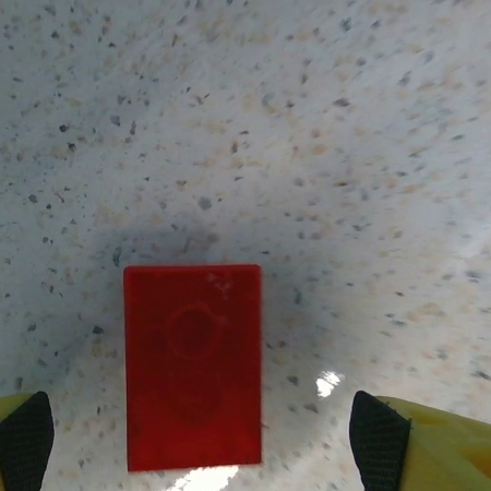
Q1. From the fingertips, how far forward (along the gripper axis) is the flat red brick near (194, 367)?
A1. The flat red brick near (194, 367): 9 millimetres.

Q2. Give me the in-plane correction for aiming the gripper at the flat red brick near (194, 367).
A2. Slide 2 millimetres left and 6 millimetres up.

